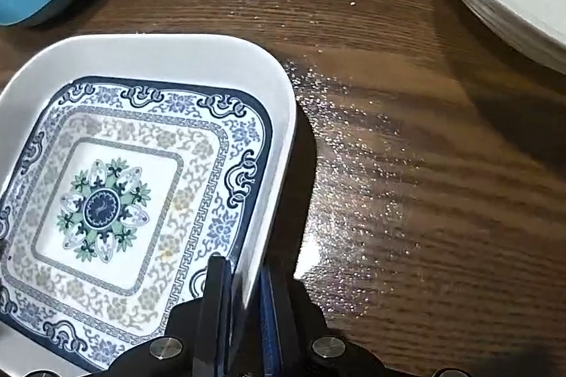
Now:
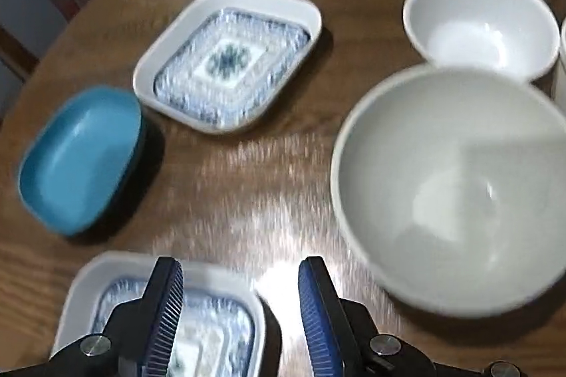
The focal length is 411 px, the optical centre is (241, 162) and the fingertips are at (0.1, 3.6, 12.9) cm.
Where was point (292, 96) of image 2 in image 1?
out of view
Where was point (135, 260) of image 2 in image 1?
[101, 40]
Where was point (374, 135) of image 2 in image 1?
out of view
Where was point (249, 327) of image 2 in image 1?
[263, 132]
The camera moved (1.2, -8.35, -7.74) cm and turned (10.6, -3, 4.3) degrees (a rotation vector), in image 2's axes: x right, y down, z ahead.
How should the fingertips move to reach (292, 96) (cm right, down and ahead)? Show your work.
Match in image 1: out of view, so can't triangulate
Depth ≈ 31.2 cm
Right of the camera = (x − centre x) × depth ÷ focal length = (292 − 241) × 31.2 ÷ 411 = 3.9 cm
Down from the camera = (y − centre y) × depth ÷ focal length = (96 − 162) × 31.2 ÷ 411 = -5.0 cm
From the fingertips = (right, down, depth) − fingertips = (3.9, -5.0, 31.2) − (0.1, 3.6, 12.9) = (3.8, -8.6, 18.3) cm
Would closing now pinch that exact spot? no
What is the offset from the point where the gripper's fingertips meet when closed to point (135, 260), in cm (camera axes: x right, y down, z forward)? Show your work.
Match in image 1: (101, 40)
Lens distortion: too large to triangulate
Depth ≈ 27.1 cm
Right of the camera ≈ -7.3 cm
Down from the camera ≈ 6.8 cm
From the fingertips = (right, down, depth) − fingertips = (-7.3, 6.8, 27.1) − (0.1, 3.6, 12.9) = (-7.4, 3.2, 14.2) cm
Would closing now pinch that exact spot? no
